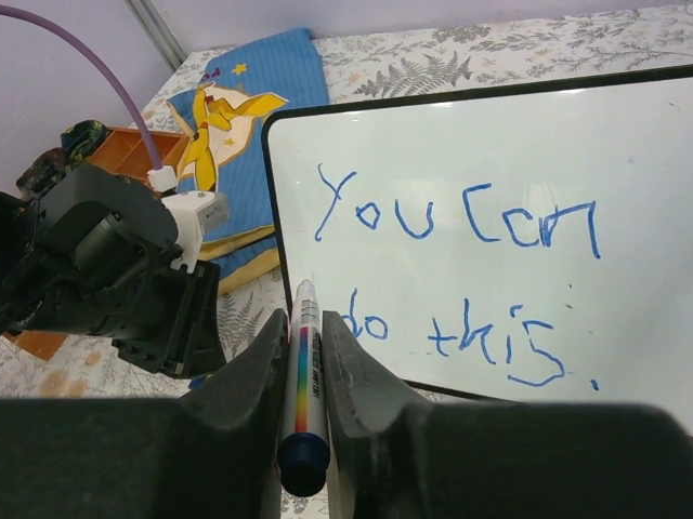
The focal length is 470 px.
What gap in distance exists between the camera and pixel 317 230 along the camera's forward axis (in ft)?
1.150

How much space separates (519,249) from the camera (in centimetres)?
29.1

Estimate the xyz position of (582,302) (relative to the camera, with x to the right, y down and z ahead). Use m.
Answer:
(0.139, 0.025, 0.287)

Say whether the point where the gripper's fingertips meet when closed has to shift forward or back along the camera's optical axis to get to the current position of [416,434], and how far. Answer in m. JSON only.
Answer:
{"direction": "back", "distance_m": 0.113}

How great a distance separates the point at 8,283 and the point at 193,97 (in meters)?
0.573

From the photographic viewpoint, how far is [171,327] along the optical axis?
35.8 centimetres

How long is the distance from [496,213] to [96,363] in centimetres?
45.7

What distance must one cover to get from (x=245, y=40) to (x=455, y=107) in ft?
2.295

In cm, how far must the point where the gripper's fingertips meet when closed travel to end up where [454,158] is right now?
17.9

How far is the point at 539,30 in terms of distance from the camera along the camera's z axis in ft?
1.988

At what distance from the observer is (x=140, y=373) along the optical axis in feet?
1.577

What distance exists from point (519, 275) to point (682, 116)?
113 millimetres

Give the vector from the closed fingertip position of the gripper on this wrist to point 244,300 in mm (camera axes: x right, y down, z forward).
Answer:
(-98, 24, 348)

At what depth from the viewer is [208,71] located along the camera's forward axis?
78.5 centimetres

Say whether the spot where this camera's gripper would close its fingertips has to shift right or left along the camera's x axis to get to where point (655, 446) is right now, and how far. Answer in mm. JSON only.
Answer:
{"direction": "right", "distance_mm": 34}

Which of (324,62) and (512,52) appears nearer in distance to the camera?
(512,52)

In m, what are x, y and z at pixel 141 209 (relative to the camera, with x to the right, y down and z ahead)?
(-0.126, -0.031, 0.278)

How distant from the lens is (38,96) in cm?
71.9

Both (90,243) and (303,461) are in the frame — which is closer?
(303,461)

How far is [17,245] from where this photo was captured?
26.0cm

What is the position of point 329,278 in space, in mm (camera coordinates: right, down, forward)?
(-14, 15, 361)

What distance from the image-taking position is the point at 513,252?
293 millimetres

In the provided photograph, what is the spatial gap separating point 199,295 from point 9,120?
0.564 meters

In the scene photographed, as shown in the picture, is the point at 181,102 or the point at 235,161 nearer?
the point at 235,161

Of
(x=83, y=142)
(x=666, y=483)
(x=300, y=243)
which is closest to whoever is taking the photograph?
(x=666, y=483)

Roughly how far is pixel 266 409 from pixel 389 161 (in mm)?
250

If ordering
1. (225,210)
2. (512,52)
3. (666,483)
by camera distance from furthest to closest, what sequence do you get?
(512,52) → (225,210) → (666,483)
